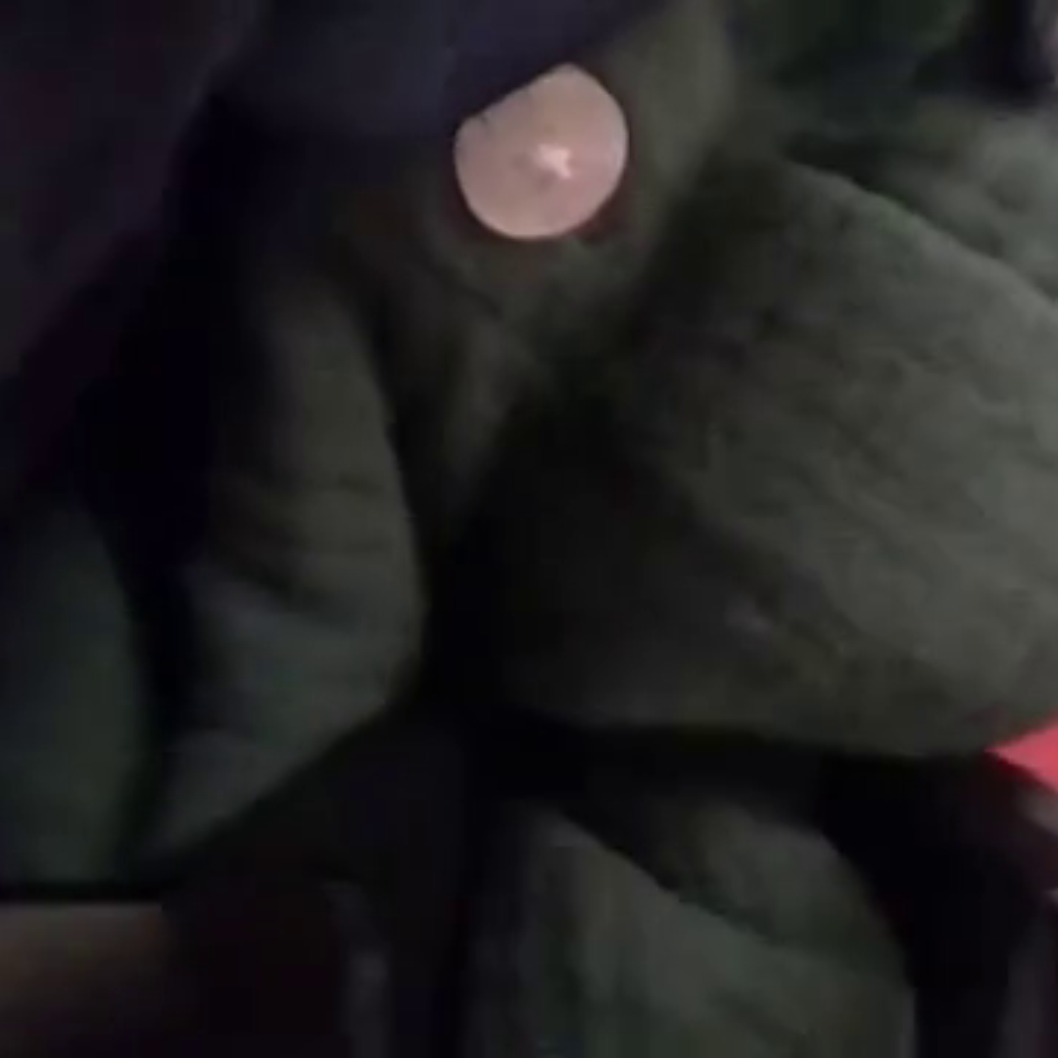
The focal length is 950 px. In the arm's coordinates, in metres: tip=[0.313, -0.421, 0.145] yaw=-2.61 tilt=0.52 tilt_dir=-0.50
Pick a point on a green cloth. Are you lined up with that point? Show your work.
Green cloth: at (686, 880)
Spot straight below the gripper: (630, 695)
Gap right in the picture: about 0.010 m
Gap up in the picture: about -0.012 m
Picture right, in the arm's axes = (cos(yaw), sin(yaw)) = (cos(-2.61), sin(-2.61)) = (-0.862, -0.507)
Picture up, in the arm's axes = (-sin(yaw), cos(yaw)) = (0.507, -0.862)
Move = gap right * picture right + gap up * picture up = 0.010 * (-0.862, -0.507) + (-0.012) * (0.507, -0.862) = (-0.015, 0.005) m
New position = tip + move = (0.313, -0.421) + (-0.015, 0.005) = (0.298, -0.416) m
Distance to move = sqrt((-0.015)^2 + 0.005^2) = 0.016 m
Lined up (within 0.02 m)? 0.016 < 0.02, so yes
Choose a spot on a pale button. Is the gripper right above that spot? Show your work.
Pale button: at (539, 148)
Spot straight below the gripper: (630, 695)
Gap right in the picture: about -0.001 m
Gap up in the picture: about 0.048 m
Picture right, in the arm's axes = (cos(yaw), sin(yaw)) = (cos(-2.61), sin(-2.61)) = (-0.862, -0.507)
Picture up, in the arm's axes = (-sin(yaw), cos(yaw)) = (0.507, -0.862)
Move = gap right * picture right + gap up * picture up = -0.001 * (-0.862, -0.507) + 0.048 * (0.507, -0.862) = (0.025, -0.041) m
New position = tip + move = (0.313, -0.421) + (0.025, -0.041) = (0.338, -0.462) m
Distance to move = sqrt(0.025^2 + (-0.041)^2) = 0.048 m
Lined up (within 0.02 m)? 0.048 >= 0.02, so no
